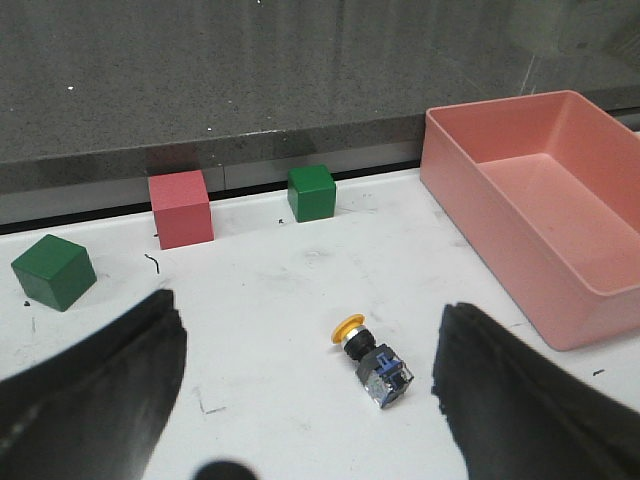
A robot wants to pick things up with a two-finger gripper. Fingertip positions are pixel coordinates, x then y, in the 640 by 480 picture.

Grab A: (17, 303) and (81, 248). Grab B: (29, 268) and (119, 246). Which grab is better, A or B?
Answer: A

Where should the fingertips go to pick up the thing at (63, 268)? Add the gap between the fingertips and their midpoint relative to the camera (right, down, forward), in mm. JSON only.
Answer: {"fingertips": [[9, 285], [104, 264]], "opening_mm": 86, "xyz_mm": [-263, 57, 495]}

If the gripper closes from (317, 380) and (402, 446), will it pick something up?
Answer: No

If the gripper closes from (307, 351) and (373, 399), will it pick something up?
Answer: No

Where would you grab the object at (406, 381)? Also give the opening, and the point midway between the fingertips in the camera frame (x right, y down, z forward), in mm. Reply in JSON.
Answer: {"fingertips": [[352, 406], [410, 361]], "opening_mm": 72, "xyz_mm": [55, 147, 438]}

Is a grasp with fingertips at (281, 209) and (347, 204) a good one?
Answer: Yes

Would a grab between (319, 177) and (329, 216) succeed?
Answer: No

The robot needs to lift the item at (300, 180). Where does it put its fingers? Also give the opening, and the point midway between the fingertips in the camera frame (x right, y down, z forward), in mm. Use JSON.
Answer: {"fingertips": [[281, 196], [340, 198]], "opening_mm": 74, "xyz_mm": [-12, -25, 608]}

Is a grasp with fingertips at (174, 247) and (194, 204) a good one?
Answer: No

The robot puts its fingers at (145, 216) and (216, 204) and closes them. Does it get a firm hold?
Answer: Yes

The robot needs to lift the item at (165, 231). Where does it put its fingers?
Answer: [[144, 216], [217, 204]]

